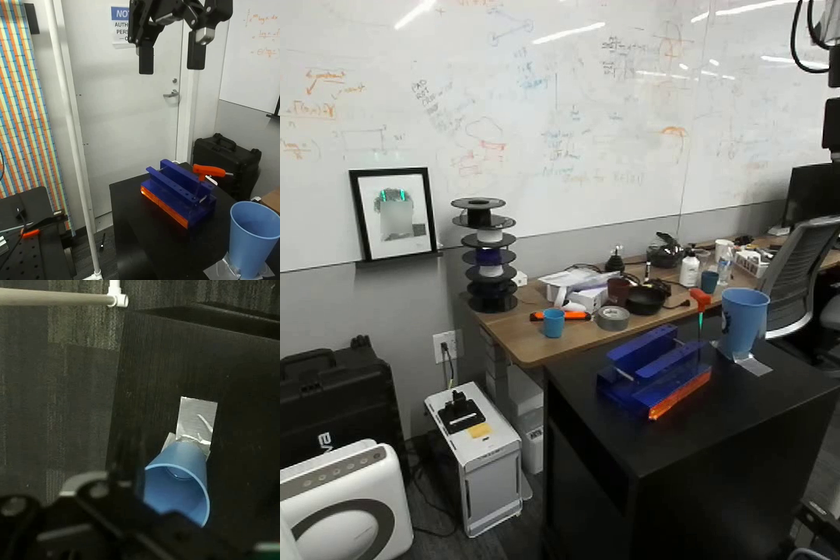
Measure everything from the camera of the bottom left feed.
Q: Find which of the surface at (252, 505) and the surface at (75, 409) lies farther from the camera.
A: The surface at (75, 409) lies farther out.
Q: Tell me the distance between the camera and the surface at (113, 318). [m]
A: About 1.634 metres from the camera.
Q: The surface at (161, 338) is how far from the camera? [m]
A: It's roughly 0.622 metres from the lens.
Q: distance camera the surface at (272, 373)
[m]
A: The surface at (272, 373) sits about 0.612 metres away.
